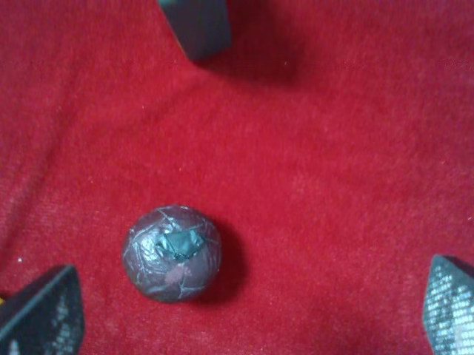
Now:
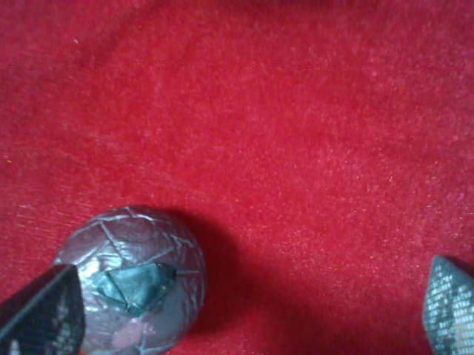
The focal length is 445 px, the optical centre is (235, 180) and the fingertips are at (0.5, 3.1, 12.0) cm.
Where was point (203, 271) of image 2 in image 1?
[220, 244]
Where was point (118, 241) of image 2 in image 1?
[170, 218]
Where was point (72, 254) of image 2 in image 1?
[142, 226]
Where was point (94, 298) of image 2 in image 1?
[155, 250]
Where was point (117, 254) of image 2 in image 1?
[170, 224]
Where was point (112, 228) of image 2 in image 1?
[166, 211]
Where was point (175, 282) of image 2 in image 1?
[204, 243]
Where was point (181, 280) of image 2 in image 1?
[208, 243]
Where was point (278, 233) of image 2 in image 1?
[268, 231]
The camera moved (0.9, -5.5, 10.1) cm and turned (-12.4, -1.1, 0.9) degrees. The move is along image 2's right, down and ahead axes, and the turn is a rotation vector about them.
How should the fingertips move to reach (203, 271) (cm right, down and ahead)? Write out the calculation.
Match in image 1: (220, 244)
Lens distortion: small
Without the rotation = (220, 244) rotated by (12.4, 1.1, -0.9) degrees = (229, 147)
Shift in y = 147 - 271 = -124 px
Pixels from centre = 147 - 180 = -33 px
Depth = (focal length · move down - pixels from centre · move ahead) / shift = (445 · (-5.5) - (-33) · 10.1) / (-124) = (-2447.5 - (-333.3)) / (-124) = -2114.2 / (-124) = 17.0 cm
Right of the camera = (x - centre x) · depth / focal length = (203 - 235) · 17.0 / 445 = -1.2 cm
Down from the camera = (y - centre y) · depth / focal length = (271 - 180) · 17.0 / 445 = 3.5 cm
From the fingertips = (right, down, depth) - fingertips = (-1.2, 3.5, 17.0) - (0.5, 3.1, 12.0) = (-1.7, 0.4, 5.0) cm
If I closed now, would that point be between the fingertips? no
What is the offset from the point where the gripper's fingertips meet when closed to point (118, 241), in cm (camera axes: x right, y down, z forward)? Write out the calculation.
Match in image 1: (170, 218)
Lens distortion: small
Without the rotation = (170, 218) rotated by (12.4, 1.1, -0.9) degrees = (178, 122)
Shift in y = 122 - 241 = -119 px
Pixels from centre = 122 - 180 = -58 px
Depth = (focal length · move down - pixels from centre · move ahead) / shift = (445 · (-5.5) - (-58) · 10.1) / (-119) = (-2447.5 - (-585.8)) / (-119) = -1861.7 / (-119) = 15.6 cm
Right of the camera = (x - centre x) · depth / focal length = (118 - 235) · 15.6 / 445 = -4.1 cm
Down from the camera = (y - centre y) · depth / focal length = (241 - 180) · 15.6 / 445 = 2.1 cm
From the fingertips = (right, down, depth) - fingertips = (-4.1, 2.1, 15.6) - (0.5, 3.1, 12.0) = (-4.6, -1.0, 3.6) cm
If I closed now, would that point be between the fingertips? no
